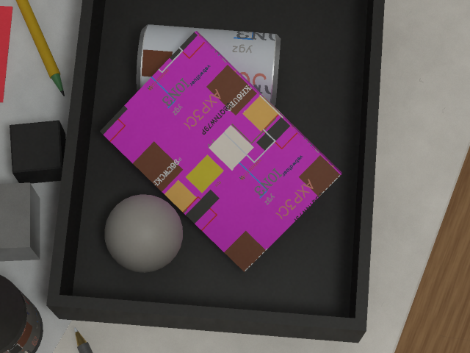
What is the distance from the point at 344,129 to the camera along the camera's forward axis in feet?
3.843

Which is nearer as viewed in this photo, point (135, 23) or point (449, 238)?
point (135, 23)

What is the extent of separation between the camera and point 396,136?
1174mm

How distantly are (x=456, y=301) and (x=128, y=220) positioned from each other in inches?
32.95

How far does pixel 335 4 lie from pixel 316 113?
106 millimetres

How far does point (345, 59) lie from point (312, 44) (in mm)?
33

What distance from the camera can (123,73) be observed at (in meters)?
1.186

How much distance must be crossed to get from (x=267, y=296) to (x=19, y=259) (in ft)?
0.720

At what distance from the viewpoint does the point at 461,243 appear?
1.831 meters

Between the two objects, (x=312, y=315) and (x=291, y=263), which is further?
(x=291, y=263)

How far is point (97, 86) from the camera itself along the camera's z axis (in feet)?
3.882

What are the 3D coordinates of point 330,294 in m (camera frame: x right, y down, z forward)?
(0.083, 0.102, 1.134)

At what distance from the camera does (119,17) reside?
1.200 m

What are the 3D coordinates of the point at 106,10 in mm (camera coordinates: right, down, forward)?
(-119, -152, 1202)

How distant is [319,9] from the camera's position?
1.201 meters

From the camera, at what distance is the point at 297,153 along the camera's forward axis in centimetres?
110.8

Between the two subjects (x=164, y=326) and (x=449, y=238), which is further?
(x=449, y=238)
